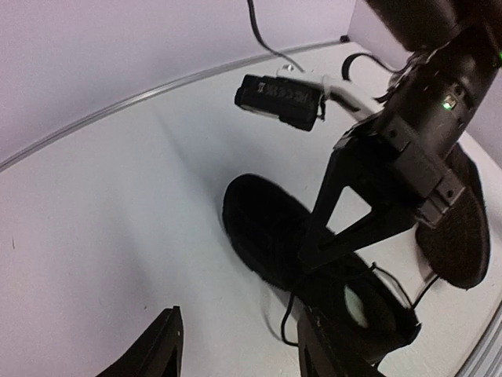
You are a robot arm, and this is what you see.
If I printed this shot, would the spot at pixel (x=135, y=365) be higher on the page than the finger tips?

no

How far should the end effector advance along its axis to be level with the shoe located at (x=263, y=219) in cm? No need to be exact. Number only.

18

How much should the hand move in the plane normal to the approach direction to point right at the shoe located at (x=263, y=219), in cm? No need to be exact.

right 2 / down 7

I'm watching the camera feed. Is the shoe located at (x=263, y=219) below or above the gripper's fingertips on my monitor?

above

